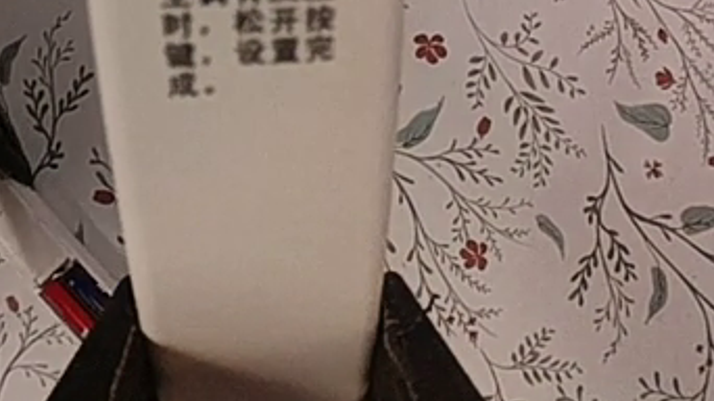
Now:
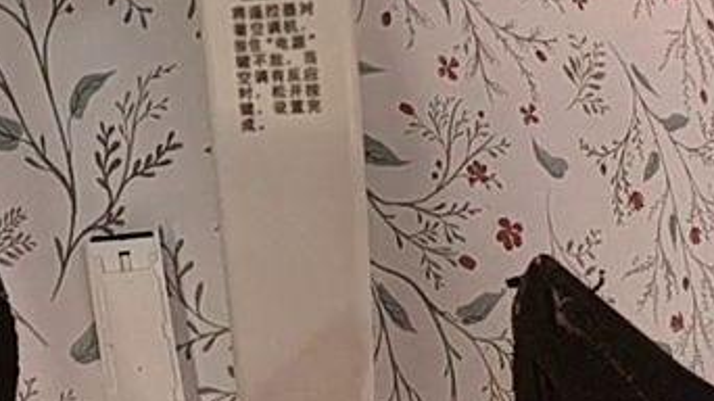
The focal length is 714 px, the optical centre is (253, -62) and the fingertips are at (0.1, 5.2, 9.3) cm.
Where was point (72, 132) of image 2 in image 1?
[4, 97]
